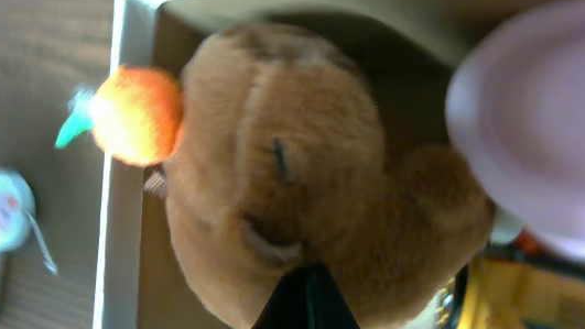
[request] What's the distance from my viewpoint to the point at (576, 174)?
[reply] Somewhere near 3.5 inches.
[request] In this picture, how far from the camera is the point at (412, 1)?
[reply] Approximately 4.0 inches.
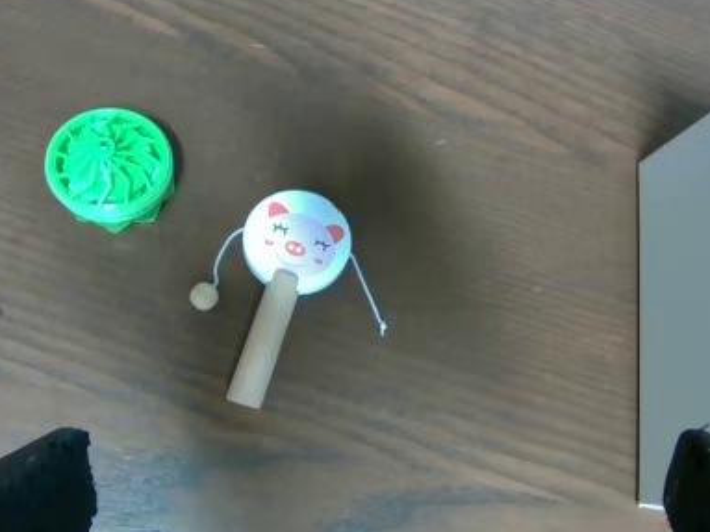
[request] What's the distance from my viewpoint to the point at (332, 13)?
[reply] Somewhere near 13.0 inches.
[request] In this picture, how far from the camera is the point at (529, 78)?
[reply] Approximately 13.5 inches.
